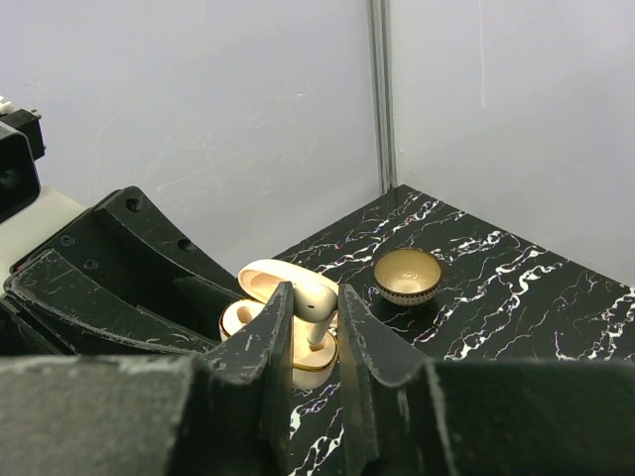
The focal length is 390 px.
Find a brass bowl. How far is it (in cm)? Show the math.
Location: (409, 273)
Edge pixels: (374, 277), (442, 277)
Apparent size = 442 - 374 = 68 px
Actual size ≈ 10.5 cm
Depth = focal length × actual size / apparent size = 390 × 10.5 / 68 = 60.2 cm
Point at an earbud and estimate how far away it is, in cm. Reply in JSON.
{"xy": [314, 299], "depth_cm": 14.7}
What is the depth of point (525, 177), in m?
0.664
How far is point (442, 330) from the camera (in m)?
0.594
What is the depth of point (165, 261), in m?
0.191
